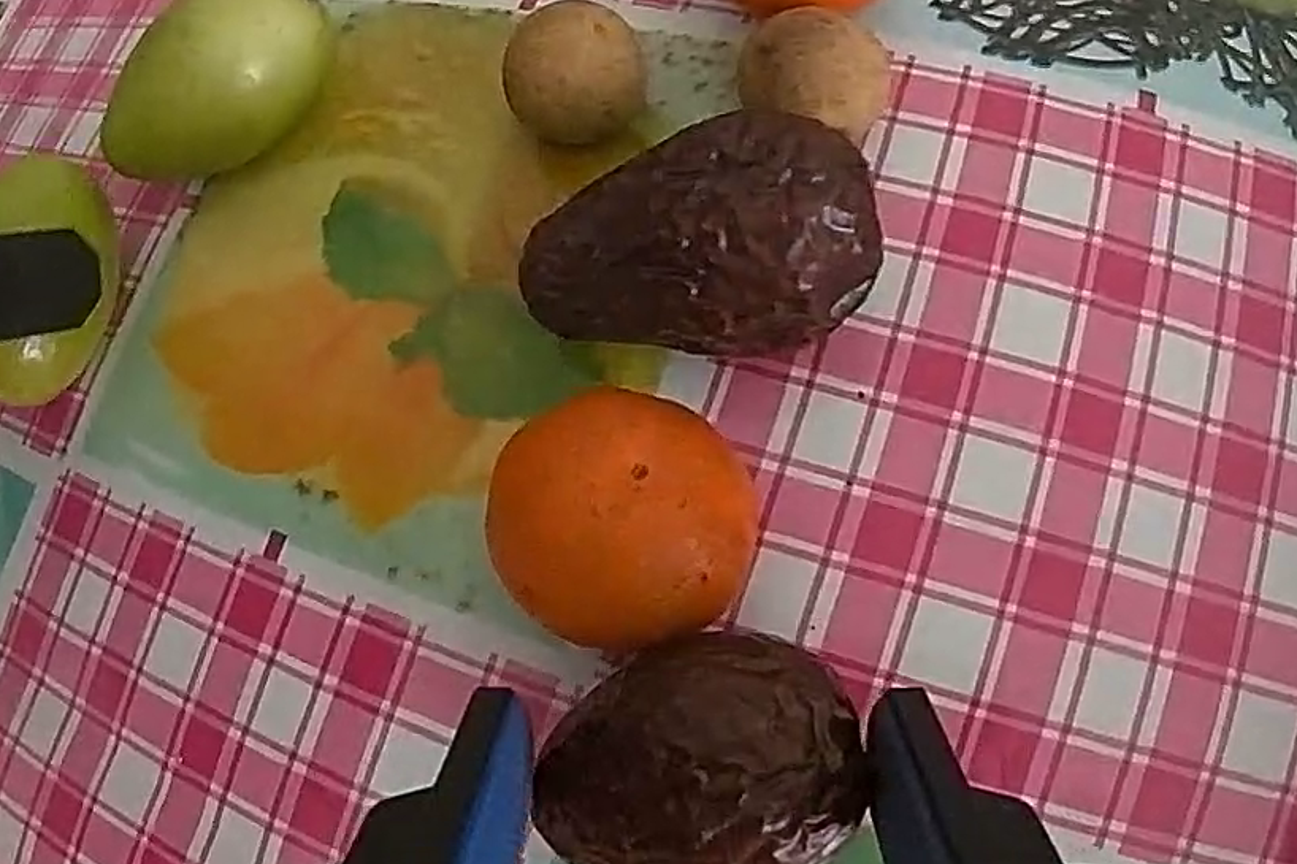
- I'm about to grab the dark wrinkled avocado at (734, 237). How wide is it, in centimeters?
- I'd say 3.3 cm.
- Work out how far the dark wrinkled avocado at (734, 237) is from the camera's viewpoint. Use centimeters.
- Depth: 12.6 cm.
